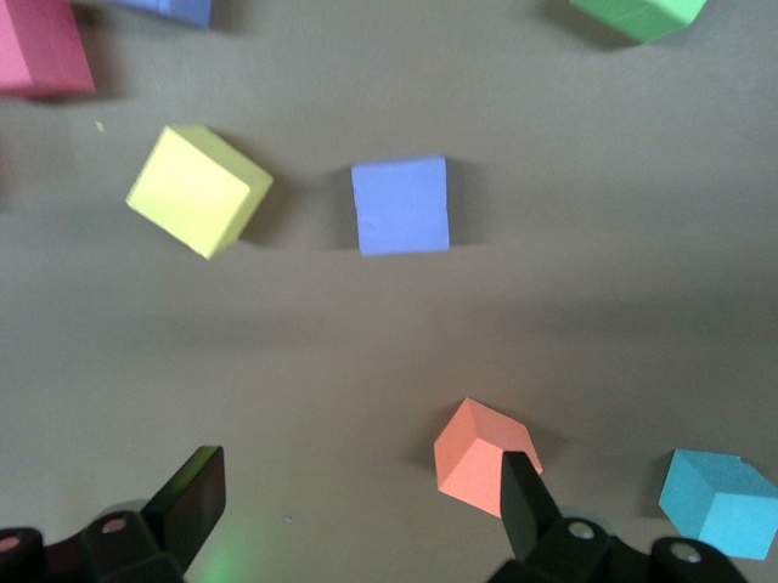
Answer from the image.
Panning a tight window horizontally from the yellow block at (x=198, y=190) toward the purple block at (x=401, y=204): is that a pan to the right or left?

right

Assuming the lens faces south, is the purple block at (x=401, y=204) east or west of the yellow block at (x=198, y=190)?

west

